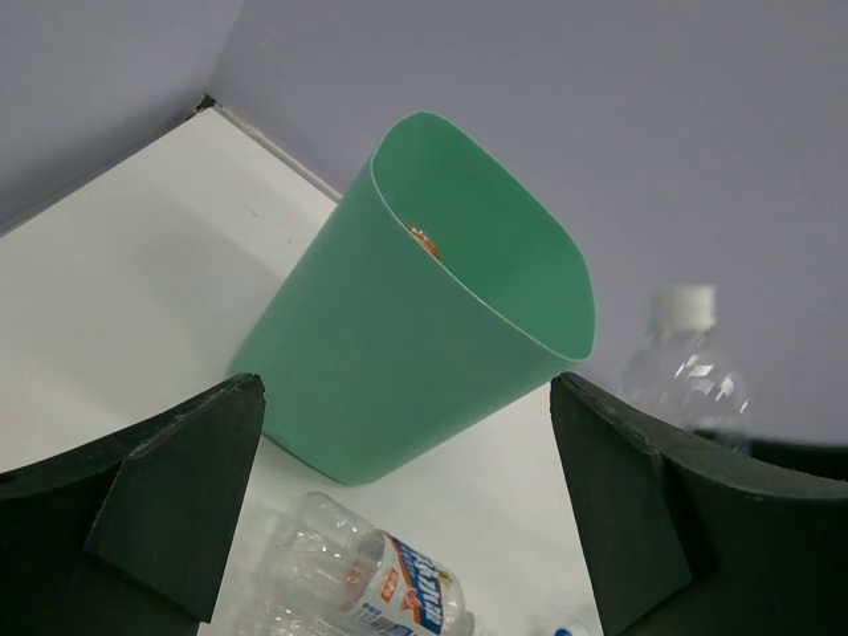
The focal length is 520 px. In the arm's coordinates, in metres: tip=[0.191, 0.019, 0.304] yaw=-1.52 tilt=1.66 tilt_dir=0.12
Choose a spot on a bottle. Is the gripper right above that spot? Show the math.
Bottle: at (339, 577)
Where the gripper would land: (122, 629)
Offset right in the image ~ 0.123 m
Offset up in the image ~ 0.046 m
Image right, in the arm's axes = (cos(yaw), sin(yaw)) = (cos(-1.52), sin(-1.52)) = (0.051, -0.999)
Image up, in the arm's axes = (-sin(yaw), cos(yaw)) = (0.999, 0.051)
Move = offset right * image right + offset up * image up = 0.123 * (0.051, -0.999) + 0.046 * (0.999, 0.051) = (0.052, -0.121) m
New position = tip + move = (0.191, 0.019) + (0.052, -0.121) = (0.243, -0.102) m
Distance to move = sqrt(0.052**2 + (-0.121)**2) = 0.132 m
Lined up (within 0.02 m)? 0.132 >= 0.02, so no
